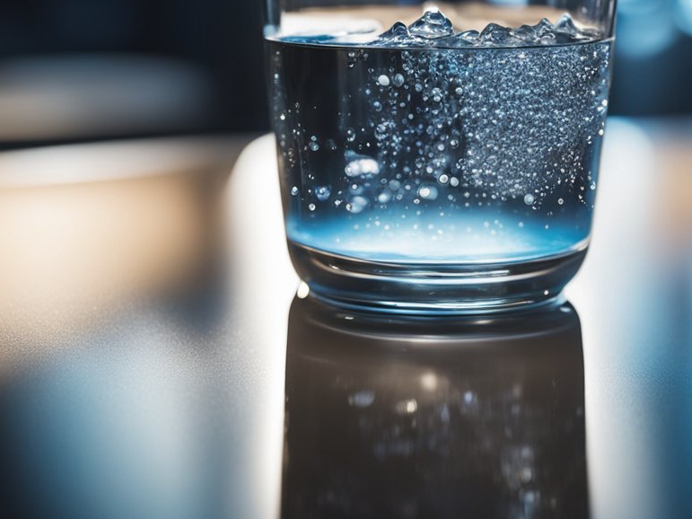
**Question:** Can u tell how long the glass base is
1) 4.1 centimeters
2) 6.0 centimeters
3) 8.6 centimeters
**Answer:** 2

